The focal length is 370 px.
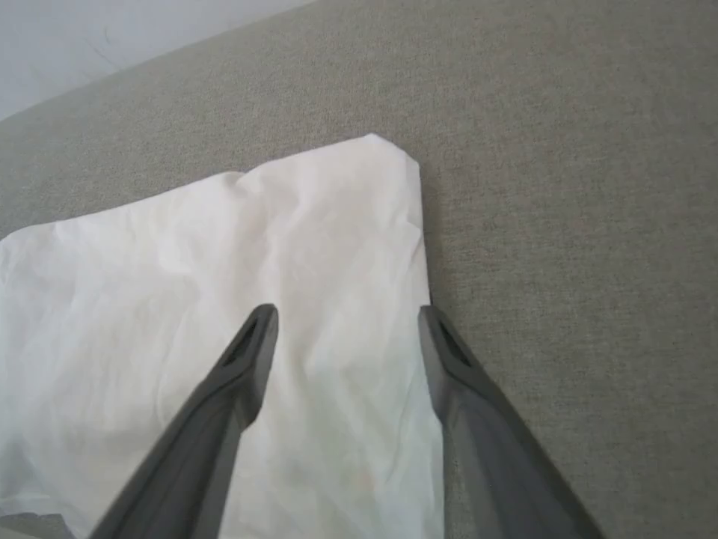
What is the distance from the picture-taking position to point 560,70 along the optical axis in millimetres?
227

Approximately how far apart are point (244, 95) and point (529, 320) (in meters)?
0.273

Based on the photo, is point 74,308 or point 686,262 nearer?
point 686,262

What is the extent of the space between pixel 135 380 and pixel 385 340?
0.142 m

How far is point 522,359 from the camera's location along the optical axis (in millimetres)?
168

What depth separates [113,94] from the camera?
385mm

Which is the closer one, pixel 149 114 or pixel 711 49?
pixel 711 49

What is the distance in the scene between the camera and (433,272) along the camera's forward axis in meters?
0.191

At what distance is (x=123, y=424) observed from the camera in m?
0.190

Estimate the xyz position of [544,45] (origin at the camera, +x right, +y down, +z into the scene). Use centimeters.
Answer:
(12.3, -14.8, 24.2)

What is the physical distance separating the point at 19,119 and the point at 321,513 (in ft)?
2.033

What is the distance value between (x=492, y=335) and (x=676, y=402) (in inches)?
2.94

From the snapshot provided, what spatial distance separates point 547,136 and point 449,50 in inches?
4.17

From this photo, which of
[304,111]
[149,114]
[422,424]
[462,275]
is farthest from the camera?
[149,114]

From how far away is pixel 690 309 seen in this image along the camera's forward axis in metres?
0.157

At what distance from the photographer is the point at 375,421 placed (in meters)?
0.158

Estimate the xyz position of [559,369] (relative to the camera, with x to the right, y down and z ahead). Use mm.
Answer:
(88, 44, 163)

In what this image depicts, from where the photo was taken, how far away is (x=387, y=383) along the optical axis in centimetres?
15.9

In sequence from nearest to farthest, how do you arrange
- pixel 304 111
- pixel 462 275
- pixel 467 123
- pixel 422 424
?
pixel 422 424 < pixel 462 275 < pixel 467 123 < pixel 304 111

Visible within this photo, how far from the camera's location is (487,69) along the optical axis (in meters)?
0.242

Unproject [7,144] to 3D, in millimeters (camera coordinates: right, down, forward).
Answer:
(-433, -155, 424)

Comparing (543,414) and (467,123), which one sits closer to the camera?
(543,414)

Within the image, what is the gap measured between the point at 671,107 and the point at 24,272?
434 millimetres
